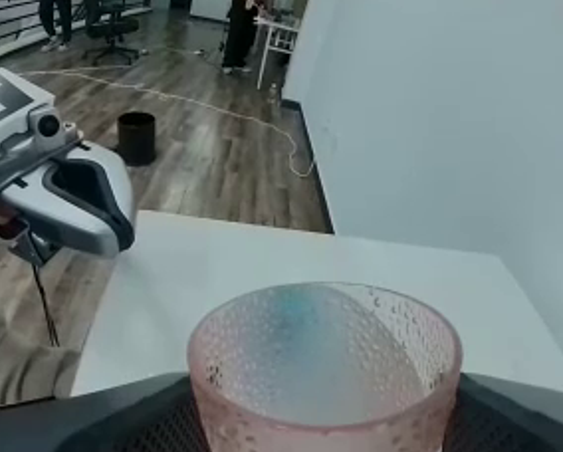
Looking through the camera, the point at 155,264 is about 327 mm away.
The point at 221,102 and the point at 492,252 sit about 2698 mm from each other.
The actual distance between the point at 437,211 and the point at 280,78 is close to 3268 mm.
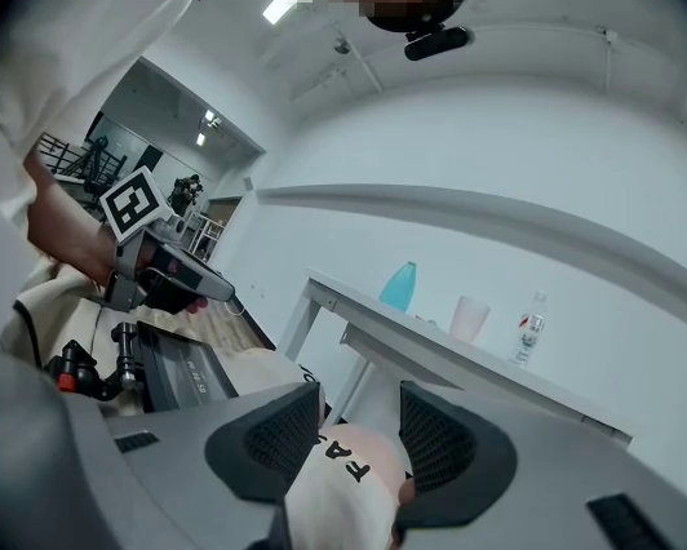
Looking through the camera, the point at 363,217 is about 1489 mm away.
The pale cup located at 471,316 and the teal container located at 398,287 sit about 195 mm from each other.
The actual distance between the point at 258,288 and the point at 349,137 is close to 1854 mm.
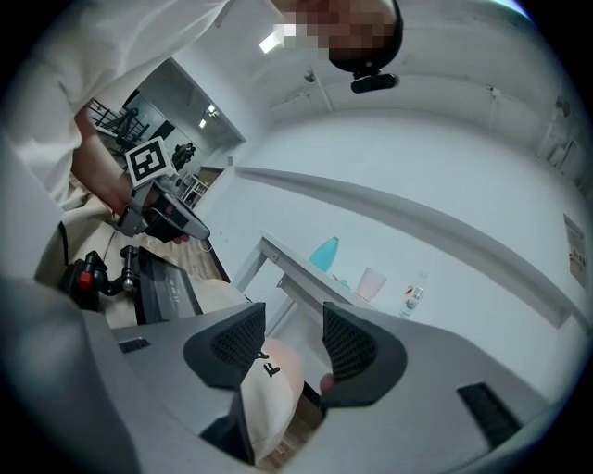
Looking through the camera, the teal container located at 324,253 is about 508 mm away.
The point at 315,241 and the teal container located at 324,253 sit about 708 mm from each other.
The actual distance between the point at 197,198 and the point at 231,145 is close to 1872 mm.
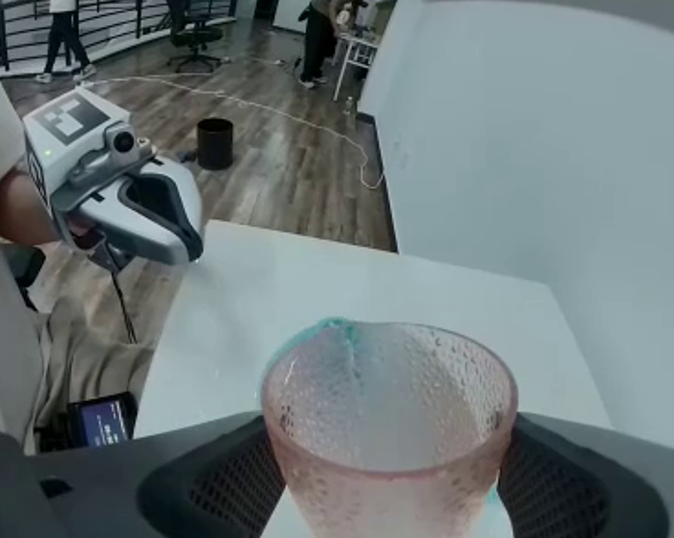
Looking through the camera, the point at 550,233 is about 535 mm away.
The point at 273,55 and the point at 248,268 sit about 4784 mm from each other.
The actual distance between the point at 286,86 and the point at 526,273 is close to 3414 mm.
